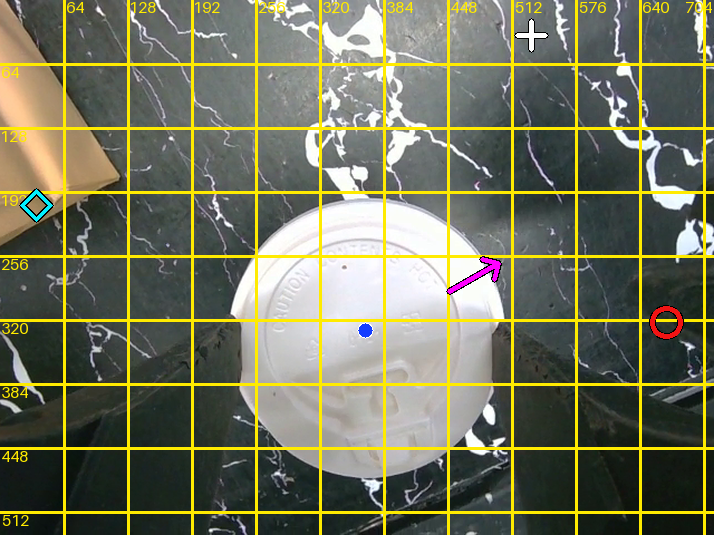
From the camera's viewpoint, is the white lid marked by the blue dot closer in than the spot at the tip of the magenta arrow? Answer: yes
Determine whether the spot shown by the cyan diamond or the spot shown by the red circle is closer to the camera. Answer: the spot shown by the red circle
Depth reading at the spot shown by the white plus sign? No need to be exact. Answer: 22 centimetres
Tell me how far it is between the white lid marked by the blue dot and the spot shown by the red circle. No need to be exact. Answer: 8 centimetres
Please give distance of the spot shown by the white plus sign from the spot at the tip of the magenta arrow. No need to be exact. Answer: 11 centimetres
